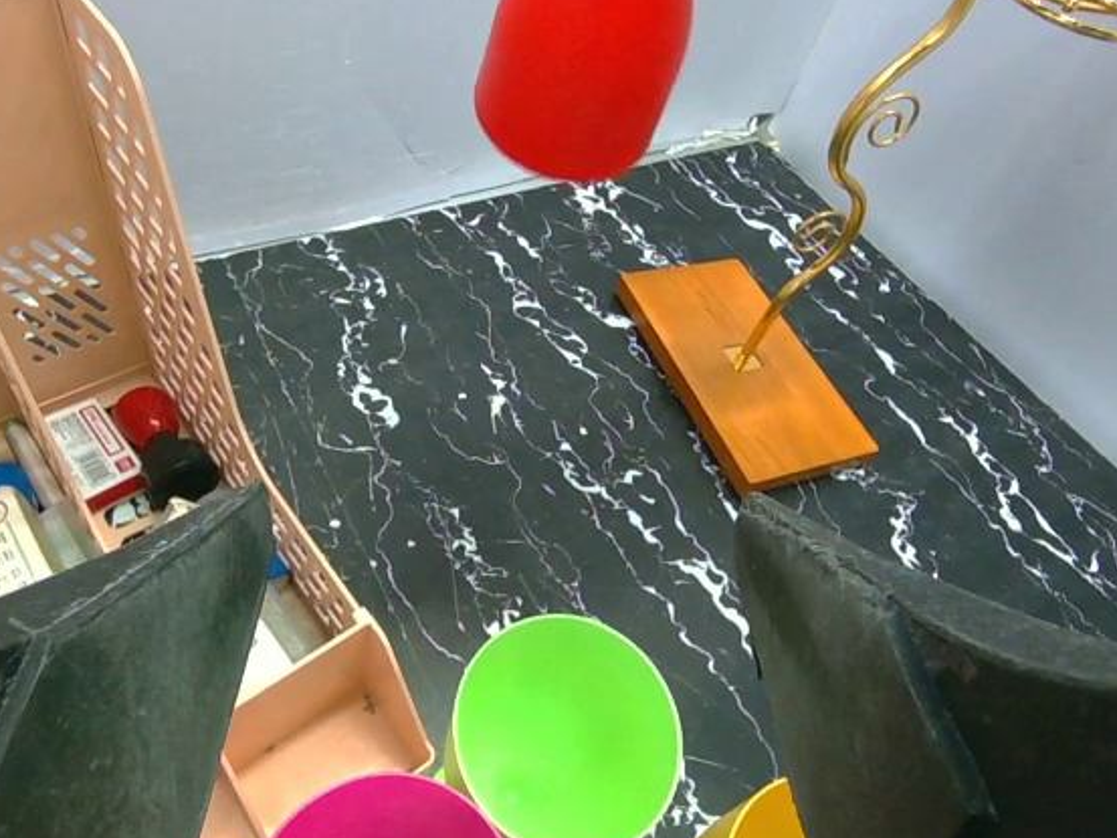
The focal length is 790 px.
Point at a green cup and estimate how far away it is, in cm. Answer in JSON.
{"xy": [552, 695], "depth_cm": 31.0}
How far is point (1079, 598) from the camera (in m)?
0.56
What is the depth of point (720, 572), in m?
0.52
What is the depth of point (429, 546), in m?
0.49
